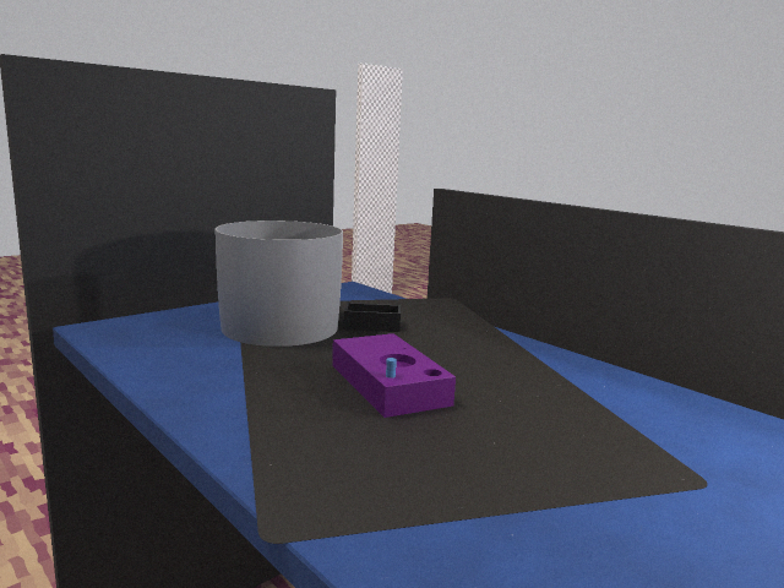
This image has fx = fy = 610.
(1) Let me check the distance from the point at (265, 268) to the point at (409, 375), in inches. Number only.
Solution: 10.1
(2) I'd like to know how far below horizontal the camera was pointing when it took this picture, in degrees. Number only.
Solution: 14
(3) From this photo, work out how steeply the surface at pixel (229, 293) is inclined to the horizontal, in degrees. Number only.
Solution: 88
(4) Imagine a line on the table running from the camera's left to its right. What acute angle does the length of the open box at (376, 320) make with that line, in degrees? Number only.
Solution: 0
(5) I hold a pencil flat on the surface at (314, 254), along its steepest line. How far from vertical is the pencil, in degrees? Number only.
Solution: 0
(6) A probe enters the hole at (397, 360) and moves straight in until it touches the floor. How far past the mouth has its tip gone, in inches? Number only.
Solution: 0.4
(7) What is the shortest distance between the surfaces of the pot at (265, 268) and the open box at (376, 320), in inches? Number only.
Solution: 0.3
